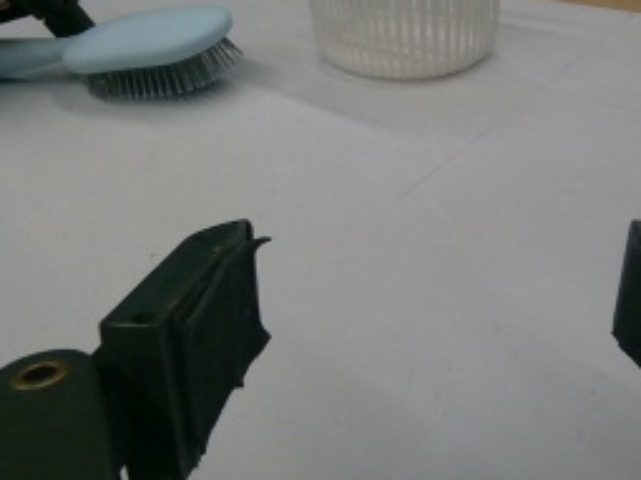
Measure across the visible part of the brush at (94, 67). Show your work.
True size: about 4.6 cm
Opposite edges: (89, 27), (99, 97)
Size in pixels = sqrt((99 - 89)^2 + (97 - 27)^2) = 71 px
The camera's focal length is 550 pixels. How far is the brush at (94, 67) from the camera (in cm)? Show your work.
Depth = focal length * true size / size in pixels = 550 * 4.6 / 71 = 35.6 cm
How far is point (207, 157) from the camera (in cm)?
29.0
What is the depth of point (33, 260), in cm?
23.4
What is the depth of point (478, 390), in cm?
16.7
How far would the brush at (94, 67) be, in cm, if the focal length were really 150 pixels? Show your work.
Depth = focal length * true size / size in pixels = 150 * 4.6 / 71 = 9.7 cm
